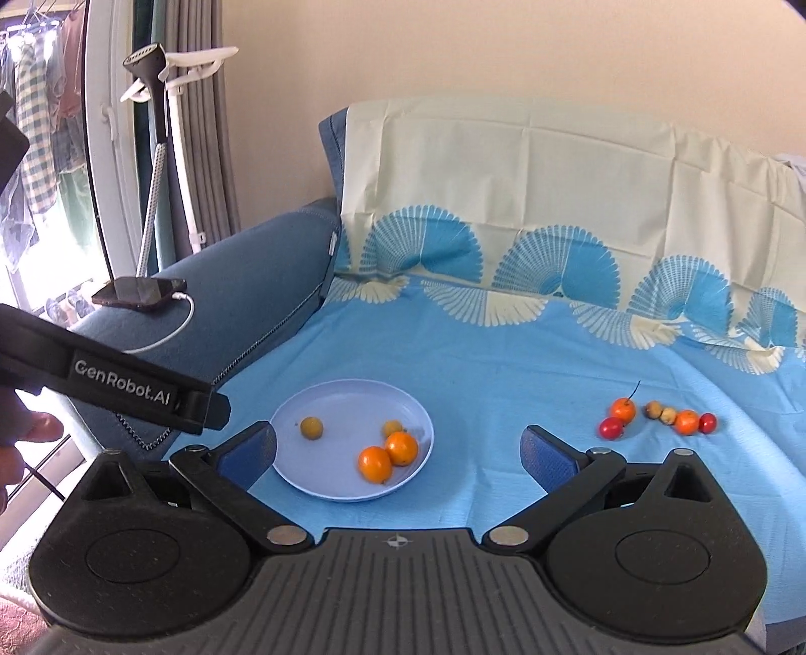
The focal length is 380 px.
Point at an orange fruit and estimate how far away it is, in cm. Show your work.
Pixel: (373, 460)
Edges: (357, 464), (391, 464)
Apparent size = 391 - 357 = 34 px
Actual size ≈ 3.5 cm
Depth = focal length × actual size / apparent size = 380 × 3.5 / 34 = 39.1 cm
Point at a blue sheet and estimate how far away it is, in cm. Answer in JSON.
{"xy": [482, 383], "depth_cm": 52.1}
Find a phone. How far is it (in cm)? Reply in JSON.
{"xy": [141, 294], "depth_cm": 40.4}
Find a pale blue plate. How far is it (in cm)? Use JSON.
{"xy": [353, 410], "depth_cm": 46.4}
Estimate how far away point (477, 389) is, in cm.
51.0
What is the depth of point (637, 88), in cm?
55.1
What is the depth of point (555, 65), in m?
0.599
